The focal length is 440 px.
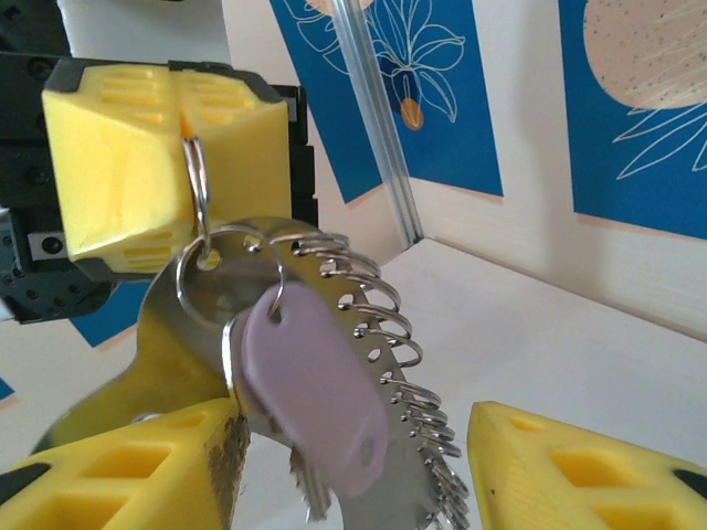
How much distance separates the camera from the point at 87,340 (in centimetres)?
70.7

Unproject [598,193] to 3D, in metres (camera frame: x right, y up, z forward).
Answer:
(0.314, 0.091, 0.549)

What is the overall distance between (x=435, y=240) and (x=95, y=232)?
0.882 m

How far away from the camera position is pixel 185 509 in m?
0.064

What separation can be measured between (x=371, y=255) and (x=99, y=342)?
1.776ft

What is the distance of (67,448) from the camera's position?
0.068 metres

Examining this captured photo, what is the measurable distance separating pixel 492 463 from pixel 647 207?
0.542 meters

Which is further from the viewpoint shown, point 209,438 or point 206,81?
point 206,81

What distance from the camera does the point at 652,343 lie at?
532 mm

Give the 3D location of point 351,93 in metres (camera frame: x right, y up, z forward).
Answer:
(0.001, 0.326, 0.821)

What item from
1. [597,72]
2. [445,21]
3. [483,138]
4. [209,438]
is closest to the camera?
[209,438]

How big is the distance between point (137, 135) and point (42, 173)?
86 millimetres

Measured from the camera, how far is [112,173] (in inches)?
3.18

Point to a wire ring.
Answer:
[199,193]

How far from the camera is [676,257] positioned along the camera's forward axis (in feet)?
1.656

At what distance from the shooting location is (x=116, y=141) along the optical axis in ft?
0.258

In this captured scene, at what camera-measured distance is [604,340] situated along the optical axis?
560 millimetres

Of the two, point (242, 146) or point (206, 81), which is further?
point (206, 81)
